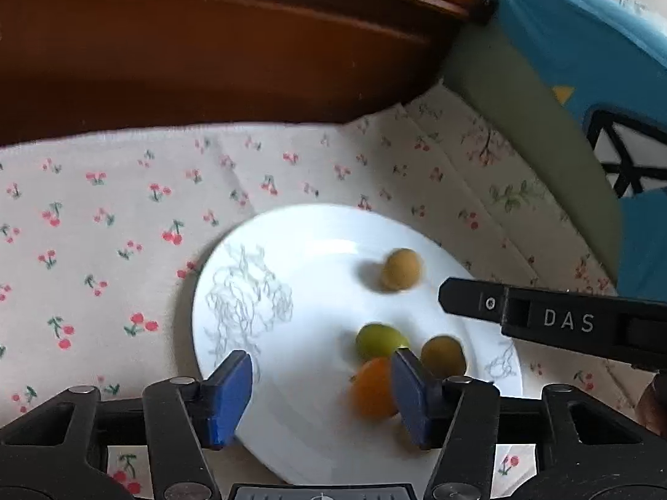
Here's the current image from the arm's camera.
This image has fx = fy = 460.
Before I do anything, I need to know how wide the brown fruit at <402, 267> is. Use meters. approx. 0.026 meters
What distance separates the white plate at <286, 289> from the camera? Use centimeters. approx. 26.8 centimeters
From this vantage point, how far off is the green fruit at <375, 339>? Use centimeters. approx. 24.5 centimeters
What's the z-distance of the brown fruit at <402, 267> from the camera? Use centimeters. approx. 28.7 centimeters
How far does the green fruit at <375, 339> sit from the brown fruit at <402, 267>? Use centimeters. approx. 6.1 centimeters
